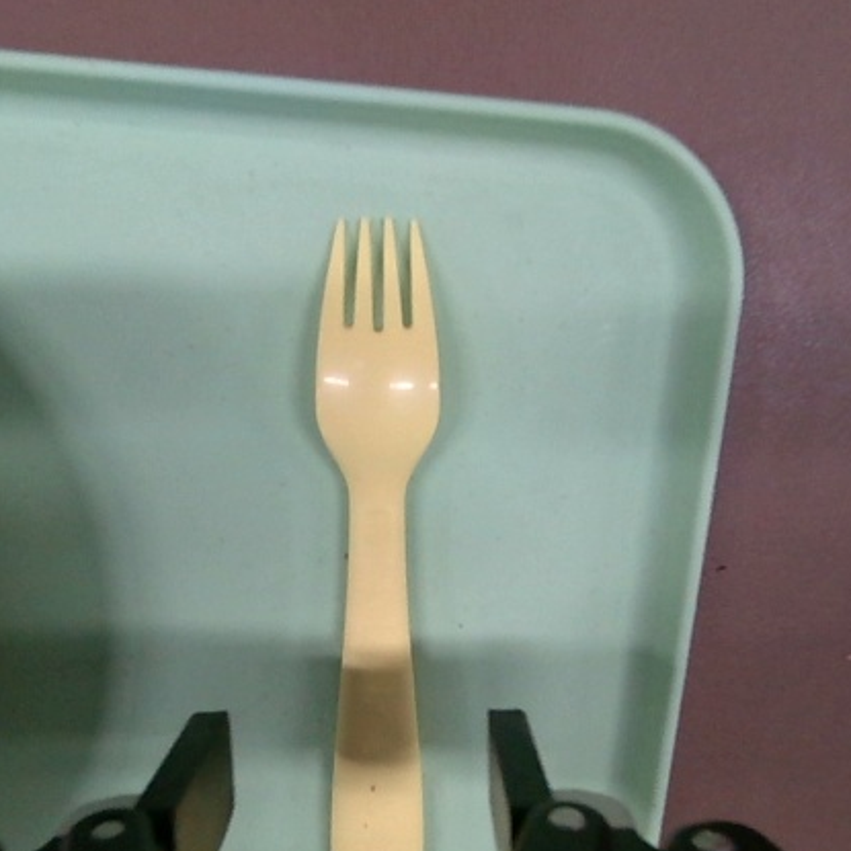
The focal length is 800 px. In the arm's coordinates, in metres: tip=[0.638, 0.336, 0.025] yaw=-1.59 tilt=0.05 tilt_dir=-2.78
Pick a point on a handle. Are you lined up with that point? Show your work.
Handle: at (376, 833)
Where the gripper would land: (361, 717)
Gap right in the picture ≈ 0.003 m
Gap up in the picture ≈ -0.028 m
Picture right, in the arm's axes = (cos(yaw), sin(yaw)) = (cos(-1.59), sin(-1.59)) = (-0.019, -1.000)
Picture up, in the arm's axes = (-sin(yaw), cos(yaw)) = (1.000, -0.019)
Move = gap right × picture right + gap up × picture up = 0.003 × (-0.019, -1.000) + (-0.028) × (1.000, -0.019) = (-0.028, -0.002) m
Target = tip + move = (0.638, 0.336) + (-0.028, -0.002) = (0.610, 0.334) m
Distance to move = √((-0.028)² + (-0.002)²) = 0.028 m
Lined up (within 0.02 m)? 0.028 ≥ 0.02, so no
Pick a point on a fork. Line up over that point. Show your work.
Fork: at (376, 361)
Where the gripper would land: (361, 717)
Gap right in the picture ≈ 0.005 m
Gap up in the picture ≈ 0.079 m
Picture right, in the arm's axes = (cos(yaw), sin(yaw)) = (cos(-1.59), sin(-1.59)) = (-0.019, -1.000)
Picture up, in the arm's axes = (-sin(yaw), cos(yaw)) = (1.000, -0.019)
Move = gap right × picture right + gap up × picture up = 0.005 × (-0.019, -1.000) + 0.079 × (1.000, -0.019) = (0.079, -0.007) m
Target = tip + move = (0.638, 0.336) + (0.079, -0.007) = (0.717, 0.329) m
Distance to move = √(0.079² + (-0.007)²) = 0.079 m
Lined up before the move (within 0.02 m)? 0.079 ≥ 0.02, so no
